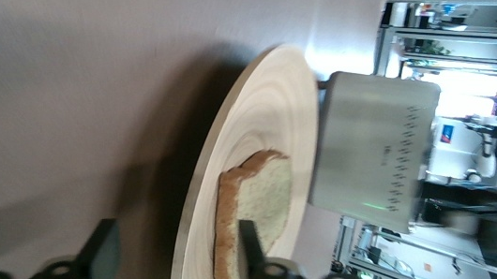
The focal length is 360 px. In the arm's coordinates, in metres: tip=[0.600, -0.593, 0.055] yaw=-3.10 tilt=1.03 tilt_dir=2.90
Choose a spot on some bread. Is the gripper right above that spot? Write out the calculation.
Bread: at (254, 190)
Going straight down, the gripper lands at: (93, 216)
Error right in the image ≈ 0.141 m
Error up in the image ≈ -0.048 m, ignoring height (the point only appears above the landing spot because of the viewpoint)
Image right, in the arm's axes = (cos(yaw), sin(yaw)) = (cos(-3.10), sin(-3.10)) = (-0.999, -0.042)
Image up, in the arm's axes = (-sin(yaw), cos(yaw)) = (0.042, -0.999)
Move = error right × image right + error up × image up = 0.141 × (-0.999, -0.042) + (-0.048) × (0.042, -0.999) = (-0.143, 0.042) m
Target = tip + move = (0.600, -0.593) + (-0.143, 0.042) = (0.457, -0.551) m
Distance to move = √((-0.143)² + 0.042²) = 0.149 m
Lined up (within 0.02 m)? 0.149 ≥ 0.02, so no
